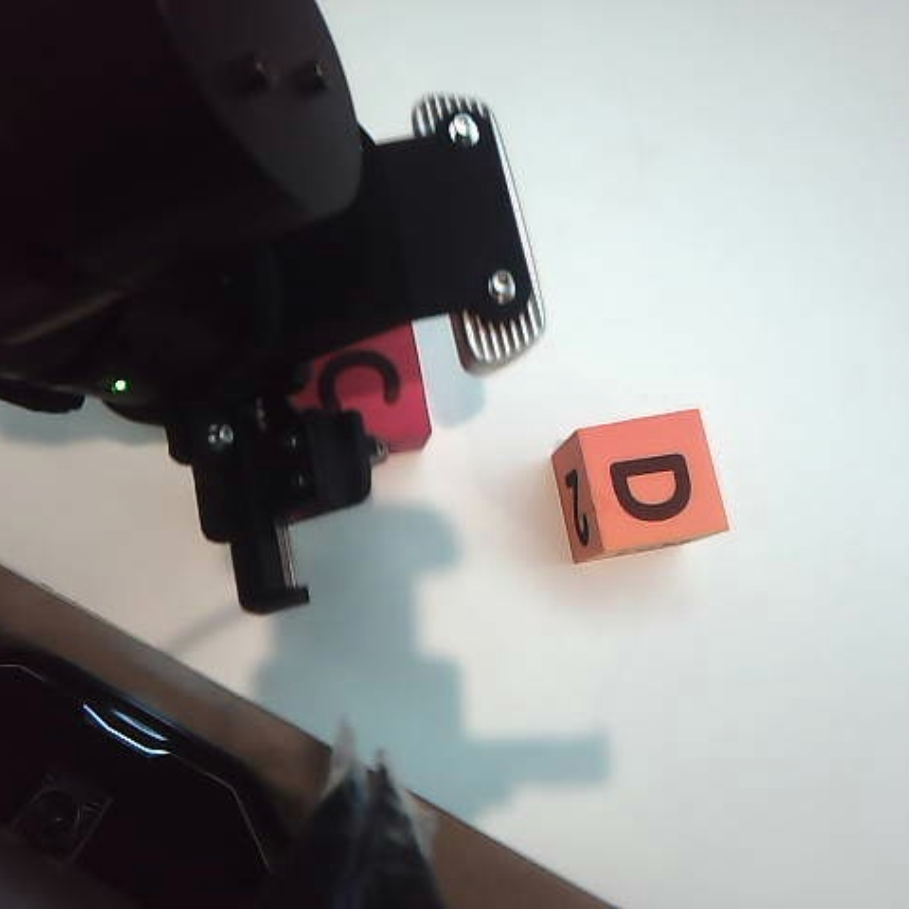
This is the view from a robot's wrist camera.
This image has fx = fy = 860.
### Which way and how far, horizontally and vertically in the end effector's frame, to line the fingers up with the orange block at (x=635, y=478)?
Right: 7.9 centimeters; down: 10.4 centimeters.

